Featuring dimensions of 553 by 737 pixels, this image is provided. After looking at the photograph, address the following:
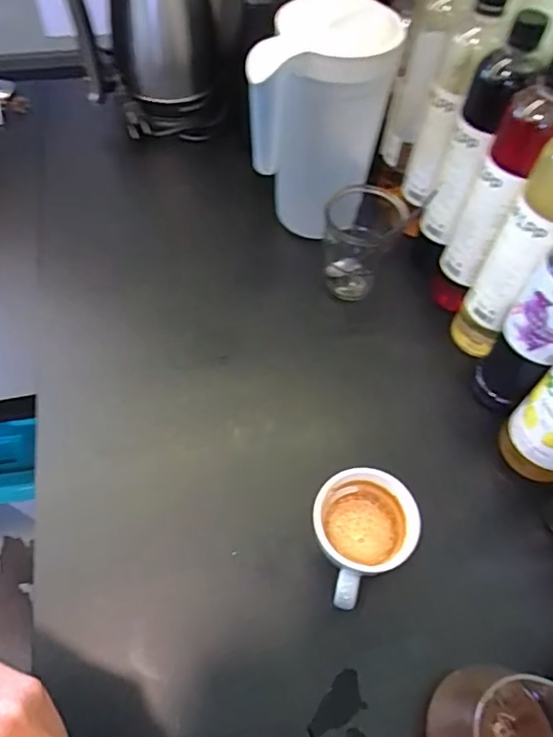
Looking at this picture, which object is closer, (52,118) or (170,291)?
(170,291)

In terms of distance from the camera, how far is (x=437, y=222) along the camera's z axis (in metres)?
0.617

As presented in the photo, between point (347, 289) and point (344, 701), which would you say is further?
point (347, 289)

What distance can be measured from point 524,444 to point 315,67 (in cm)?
40.1

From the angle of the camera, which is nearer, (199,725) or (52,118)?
(199,725)

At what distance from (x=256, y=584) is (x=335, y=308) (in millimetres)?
330

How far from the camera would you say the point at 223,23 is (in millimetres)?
796

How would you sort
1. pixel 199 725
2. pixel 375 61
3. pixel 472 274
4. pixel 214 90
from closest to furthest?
pixel 199 725
pixel 375 61
pixel 472 274
pixel 214 90

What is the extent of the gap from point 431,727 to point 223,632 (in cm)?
17.0

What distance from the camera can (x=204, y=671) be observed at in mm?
418

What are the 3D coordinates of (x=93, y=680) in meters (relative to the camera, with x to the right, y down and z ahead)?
(-0.141, 0.242, 0.410)

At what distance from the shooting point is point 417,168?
632 mm

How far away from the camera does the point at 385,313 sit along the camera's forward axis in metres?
0.624

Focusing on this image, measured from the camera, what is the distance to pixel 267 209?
2.319 feet

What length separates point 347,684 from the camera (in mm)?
416

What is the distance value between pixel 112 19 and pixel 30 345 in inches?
21.40

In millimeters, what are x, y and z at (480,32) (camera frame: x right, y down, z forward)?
(198, -327, 514)

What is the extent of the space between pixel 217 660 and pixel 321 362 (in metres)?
0.317

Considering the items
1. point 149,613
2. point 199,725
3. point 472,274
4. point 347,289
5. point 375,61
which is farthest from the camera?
point 347,289

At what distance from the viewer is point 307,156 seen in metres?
0.579

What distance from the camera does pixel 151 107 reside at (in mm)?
779

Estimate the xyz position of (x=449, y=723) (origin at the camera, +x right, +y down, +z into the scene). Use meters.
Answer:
(0.124, 0.255, 0.380)

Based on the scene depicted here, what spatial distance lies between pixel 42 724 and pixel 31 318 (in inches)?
18.06
